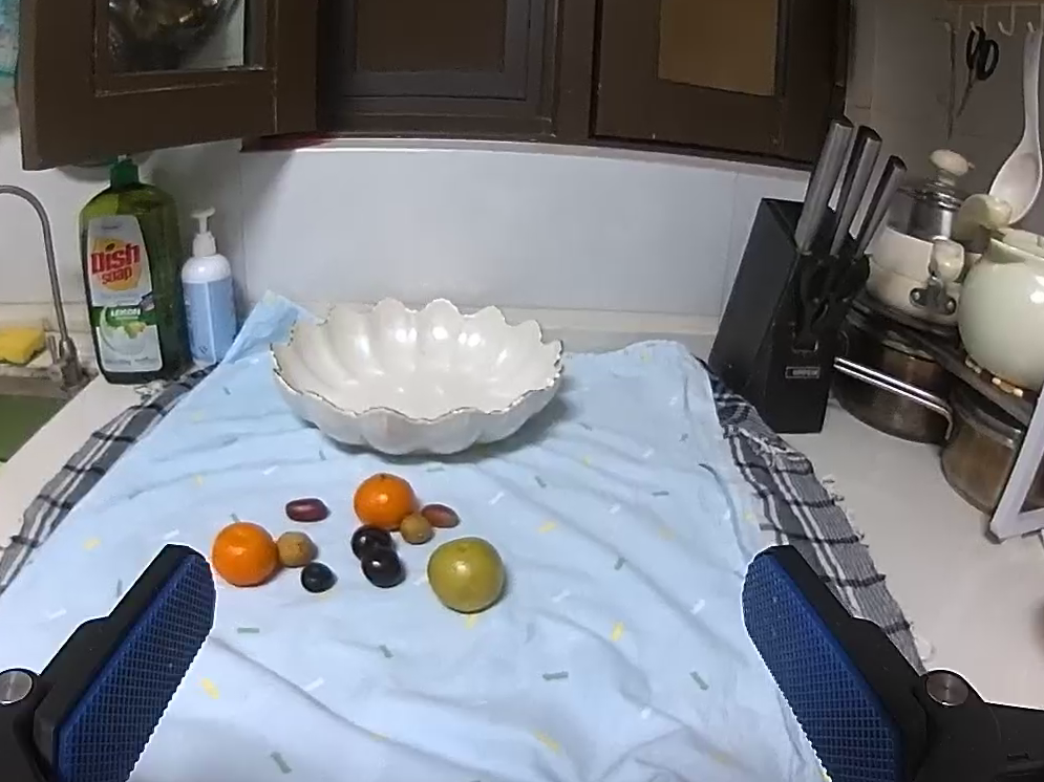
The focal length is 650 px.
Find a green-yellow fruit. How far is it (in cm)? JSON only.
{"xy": [467, 573], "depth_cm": 37.9}
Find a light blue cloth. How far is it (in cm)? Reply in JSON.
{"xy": [595, 748], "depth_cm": 28.7}
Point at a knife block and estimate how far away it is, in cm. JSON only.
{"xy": [759, 355], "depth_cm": 62.9}
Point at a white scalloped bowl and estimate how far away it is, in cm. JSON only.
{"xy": [391, 378], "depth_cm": 69.5}
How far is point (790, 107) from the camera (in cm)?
74.1
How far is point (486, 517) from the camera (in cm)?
48.4
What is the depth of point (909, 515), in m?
0.488
